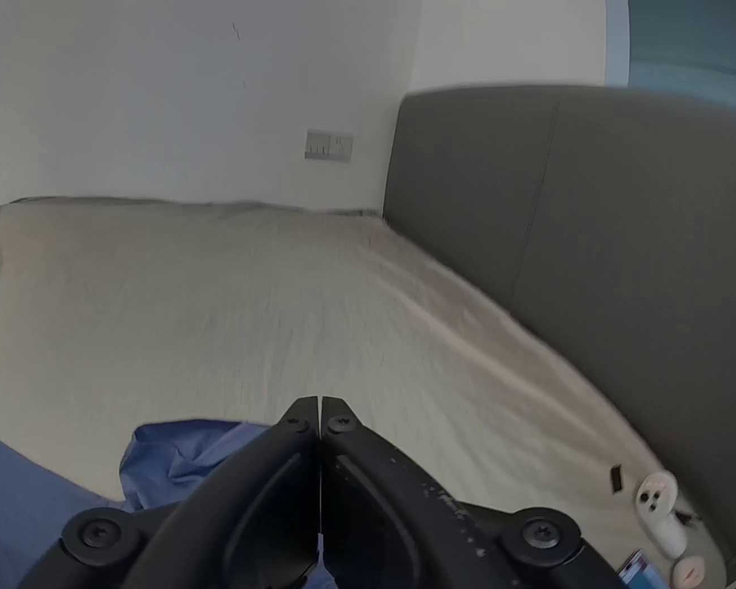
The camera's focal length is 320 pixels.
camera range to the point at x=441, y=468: 317 millimetres.
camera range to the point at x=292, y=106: 970 millimetres.
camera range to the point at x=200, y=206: 980 millimetres.
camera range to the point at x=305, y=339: 478 millimetres.
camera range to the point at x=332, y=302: 595 millimetres.
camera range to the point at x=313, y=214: 1103 millimetres.
